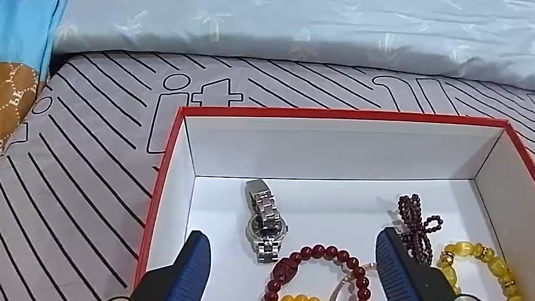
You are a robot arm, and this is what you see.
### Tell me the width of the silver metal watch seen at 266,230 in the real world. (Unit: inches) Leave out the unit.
0.9

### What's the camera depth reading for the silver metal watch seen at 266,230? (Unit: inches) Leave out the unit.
8.5

